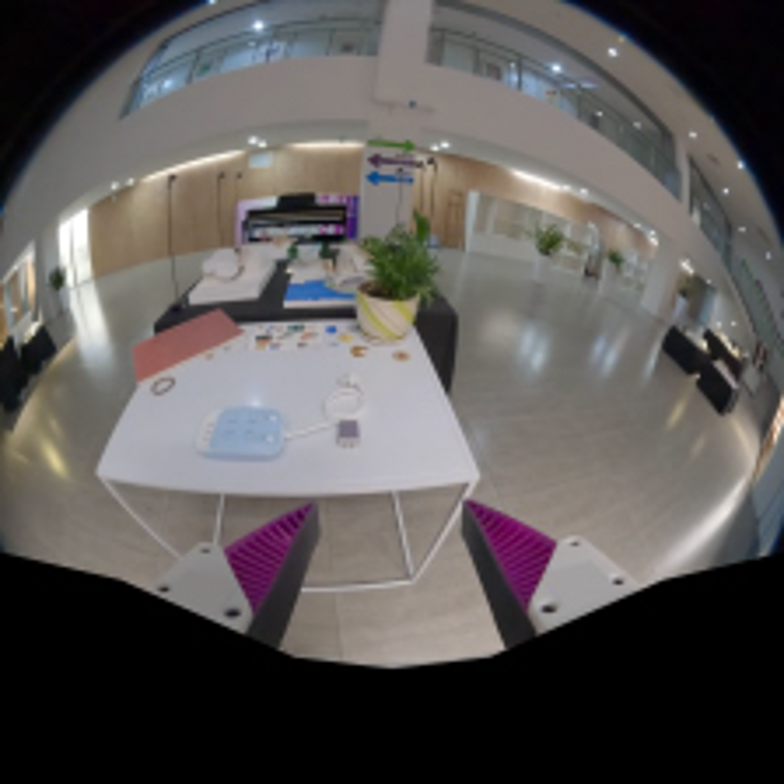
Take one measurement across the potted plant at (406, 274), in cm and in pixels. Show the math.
Physical size: about 16.6 cm
Opposite edges: (372, 274), (435, 274)
Apparent size = 435 - 372 = 63 px
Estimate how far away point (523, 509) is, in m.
1.40
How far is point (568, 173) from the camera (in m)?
3.16
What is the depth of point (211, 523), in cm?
114.2
